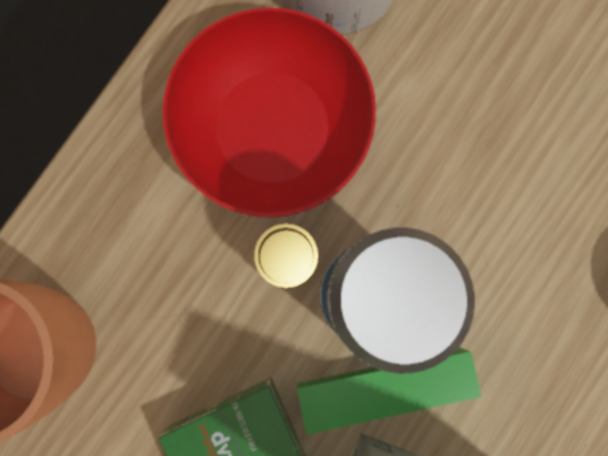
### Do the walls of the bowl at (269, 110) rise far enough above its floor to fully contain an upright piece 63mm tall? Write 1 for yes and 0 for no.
0

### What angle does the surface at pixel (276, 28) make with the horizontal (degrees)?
69

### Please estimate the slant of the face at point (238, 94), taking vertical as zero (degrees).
89

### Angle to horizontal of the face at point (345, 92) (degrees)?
49

